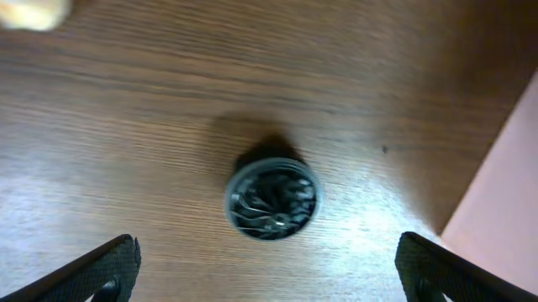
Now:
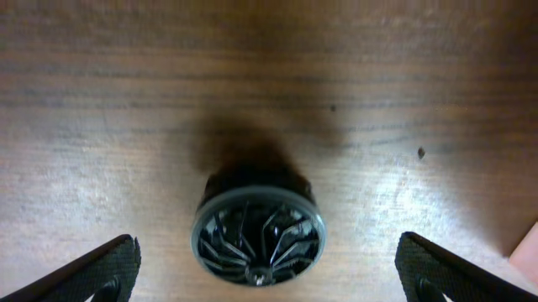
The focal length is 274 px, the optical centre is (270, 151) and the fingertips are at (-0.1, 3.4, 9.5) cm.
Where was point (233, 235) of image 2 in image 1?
[262, 193]
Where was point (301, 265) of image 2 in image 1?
[305, 220]
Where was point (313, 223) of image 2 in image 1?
[315, 189]
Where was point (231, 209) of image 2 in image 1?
[259, 174]
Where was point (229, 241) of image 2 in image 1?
[259, 196]
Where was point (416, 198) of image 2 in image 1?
[381, 184]
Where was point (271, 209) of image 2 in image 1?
[288, 174]
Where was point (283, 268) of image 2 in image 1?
[294, 221]
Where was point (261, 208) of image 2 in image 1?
[281, 174]
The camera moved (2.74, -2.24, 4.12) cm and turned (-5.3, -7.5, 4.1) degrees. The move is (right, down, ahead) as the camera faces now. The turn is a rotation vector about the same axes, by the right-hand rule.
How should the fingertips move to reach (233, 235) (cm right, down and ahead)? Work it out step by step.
In image 1: (262, 193)
Lens distortion: small
With the camera's turn undone = (262, 193) rotated by (5.3, 7.5, -4.1) degrees = (300, 167)
Shift in y = 167 - 235 = -68 px
Pixels from centre = 167 - 151 = 16 px
Depth = (focal length * move down - pixels from centre * move ahead) / shift = (274 * (-2.24) - 16 * 4.12) / (-68) = (-613.76 - 65.92) / (-68) = -679.68 / (-68) = 10.0 cm
Right of the camera = (x - centre x) * depth / focal length = (233 - 270) * 10.0 / 274 = -1.4 cm
Down from the camera = (y - centre y) * depth / focal length = (235 - 151) * 10.0 / 274 = 3.1 cm
From the fingertips = (right, down, depth) - fingertips = (-1.4, 3.1, 10.0) - (-0.1, 3.4, 9.5) = (-1.3, -0.3, 0.5) cm
Between the fingers? maybe
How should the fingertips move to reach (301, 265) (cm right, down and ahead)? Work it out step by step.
In image 1: (305, 220)
Lens distortion: small
With the camera's turn undone = (305, 220) rotated by (5.3, 7.5, -4.1) degrees = (345, 191)
Shift in y = 191 - 265 = -74 px
Pixels from centre = 191 - 151 = 40 px
Depth = (focal length * move down - pixels from centre * move ahead) / shift = (274 * (-2.24) - 40 * 4.12) / (-74) = (-613.76 - 164.8) / (-74) = -778.56 / (-74) = 10.5 cm
Right of the camera = (x - centre x) * depth / focal length = (301 - 270) * 10.5 / 274 = 1.2 cm
Down from the camera = (y - centre y) * depth / focal length = (265 - 151) * 10.5 / 274 = 4.4 cm
From the fingertips = (right, down, depth) - fingertips = (1.2, 4.4, 10.5) - (-0.1, 3.4, 9.5) = (1.3, 1.0, 1.0) cm
Between the fingers? maybe
